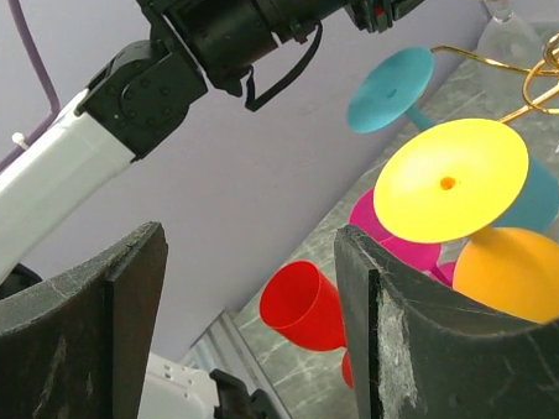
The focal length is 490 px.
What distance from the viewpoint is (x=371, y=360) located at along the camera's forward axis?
0.330ft

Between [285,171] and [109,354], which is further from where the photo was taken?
[285,171]

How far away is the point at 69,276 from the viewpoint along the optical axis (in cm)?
10.1

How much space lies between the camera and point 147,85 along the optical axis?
1.031 ft

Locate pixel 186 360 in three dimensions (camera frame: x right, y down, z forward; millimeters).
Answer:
(-161, 258, 850)

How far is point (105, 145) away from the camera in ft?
1.09

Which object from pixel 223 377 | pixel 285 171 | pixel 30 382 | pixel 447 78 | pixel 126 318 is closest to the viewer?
pixel 30 382

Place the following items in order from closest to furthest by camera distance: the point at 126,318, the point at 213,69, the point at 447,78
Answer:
1. the point at 126,318
2. the point at 213,69
3. the point at 447,78

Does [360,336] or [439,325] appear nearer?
[439,325]

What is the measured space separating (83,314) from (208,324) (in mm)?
800

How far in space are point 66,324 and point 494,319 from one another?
67mm

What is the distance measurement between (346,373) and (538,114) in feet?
1.45

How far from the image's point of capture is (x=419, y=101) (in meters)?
0.89

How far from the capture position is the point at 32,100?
2.074 feet

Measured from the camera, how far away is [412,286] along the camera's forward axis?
0.310 feet

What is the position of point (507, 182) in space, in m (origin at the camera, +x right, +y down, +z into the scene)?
(0.098, -0.012, 0.210)

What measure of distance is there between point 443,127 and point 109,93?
0.21 meters

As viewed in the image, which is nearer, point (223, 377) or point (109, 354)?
point (109, 354)

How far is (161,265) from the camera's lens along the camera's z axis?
146mm

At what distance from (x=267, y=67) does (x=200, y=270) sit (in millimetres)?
348

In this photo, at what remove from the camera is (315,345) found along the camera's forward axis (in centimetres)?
53.2

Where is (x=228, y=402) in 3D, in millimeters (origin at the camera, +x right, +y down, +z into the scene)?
(-55, 202, 525)

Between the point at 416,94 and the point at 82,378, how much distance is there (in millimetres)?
275
